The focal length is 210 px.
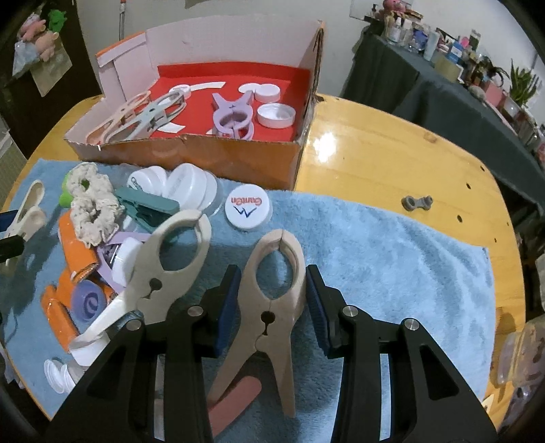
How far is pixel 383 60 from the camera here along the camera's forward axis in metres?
0.50

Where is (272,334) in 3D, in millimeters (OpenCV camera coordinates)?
(1, 59, 94)

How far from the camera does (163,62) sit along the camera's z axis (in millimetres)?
242

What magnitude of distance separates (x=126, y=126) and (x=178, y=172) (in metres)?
0.12

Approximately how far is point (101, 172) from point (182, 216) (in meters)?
0.14

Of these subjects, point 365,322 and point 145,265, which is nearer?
point 365,322

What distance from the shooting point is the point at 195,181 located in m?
0.13

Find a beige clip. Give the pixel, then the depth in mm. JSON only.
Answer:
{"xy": [273, 300], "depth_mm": 101}

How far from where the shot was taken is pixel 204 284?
0.12m

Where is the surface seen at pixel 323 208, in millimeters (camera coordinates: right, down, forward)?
(38, -6, 147)

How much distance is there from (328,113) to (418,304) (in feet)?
0.76

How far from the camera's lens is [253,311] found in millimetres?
100

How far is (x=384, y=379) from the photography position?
0.09 metres

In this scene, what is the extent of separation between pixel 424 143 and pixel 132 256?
34.9 centimetres

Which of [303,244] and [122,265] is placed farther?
[303,244]

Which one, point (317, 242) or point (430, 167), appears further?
point (430, 167)

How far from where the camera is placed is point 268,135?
18.9 cm

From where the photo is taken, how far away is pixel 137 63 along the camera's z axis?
211 millimetres
